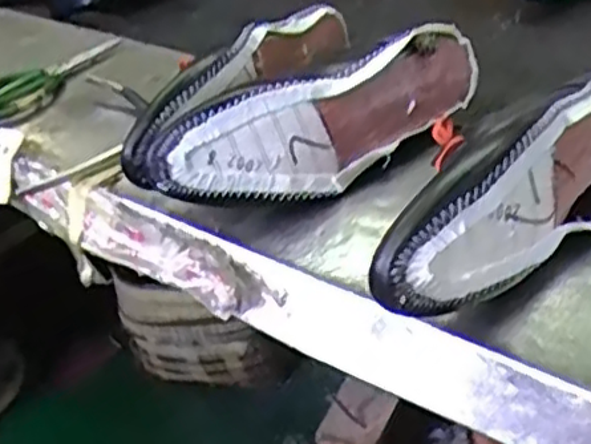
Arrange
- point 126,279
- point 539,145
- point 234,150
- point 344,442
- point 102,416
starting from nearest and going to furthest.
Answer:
point 539,145 → point 234,150 → point 344,442 → point 126,279 → point 102,416

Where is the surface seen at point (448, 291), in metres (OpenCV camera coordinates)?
(0.085, 0.039, 0.435)

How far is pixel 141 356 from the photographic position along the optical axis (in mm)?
1352

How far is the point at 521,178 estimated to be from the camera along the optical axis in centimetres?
44.5

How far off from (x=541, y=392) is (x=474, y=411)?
43 mm

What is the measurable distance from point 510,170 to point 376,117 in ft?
0.571

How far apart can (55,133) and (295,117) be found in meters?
0.330

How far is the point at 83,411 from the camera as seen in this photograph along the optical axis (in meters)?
1.400

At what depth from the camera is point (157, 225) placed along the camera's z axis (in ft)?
2.008

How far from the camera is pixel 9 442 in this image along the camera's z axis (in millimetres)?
1340

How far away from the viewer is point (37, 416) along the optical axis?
54.20 inches

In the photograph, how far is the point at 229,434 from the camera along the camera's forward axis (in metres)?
1.271

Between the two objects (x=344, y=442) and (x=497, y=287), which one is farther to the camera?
(x=344, y=442)

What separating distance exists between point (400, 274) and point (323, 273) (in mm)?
133

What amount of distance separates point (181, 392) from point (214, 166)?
0.893m

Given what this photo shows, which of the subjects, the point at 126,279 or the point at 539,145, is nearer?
the point at 539,145

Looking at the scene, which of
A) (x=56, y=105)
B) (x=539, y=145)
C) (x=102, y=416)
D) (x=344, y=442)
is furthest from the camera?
(x=102, y=416)

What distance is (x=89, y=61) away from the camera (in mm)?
847

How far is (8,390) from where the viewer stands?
4.595ft

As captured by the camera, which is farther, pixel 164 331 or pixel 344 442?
pixel 164 331

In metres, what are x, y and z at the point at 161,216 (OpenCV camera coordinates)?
(-0.103, -0.005, 0.612)

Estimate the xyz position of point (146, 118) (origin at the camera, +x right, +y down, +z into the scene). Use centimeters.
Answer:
(-10.7, -7.4, 57.5)

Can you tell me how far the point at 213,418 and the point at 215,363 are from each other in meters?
0.095
